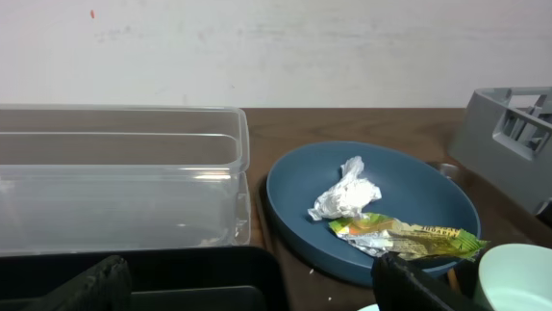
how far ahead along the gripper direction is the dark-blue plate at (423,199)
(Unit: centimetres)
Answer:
22.0 centimetres
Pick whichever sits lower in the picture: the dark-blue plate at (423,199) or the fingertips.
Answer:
The fingertips
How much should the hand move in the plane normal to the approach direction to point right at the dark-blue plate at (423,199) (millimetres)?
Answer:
Right by 193 millimetres / down by 119 millimetres
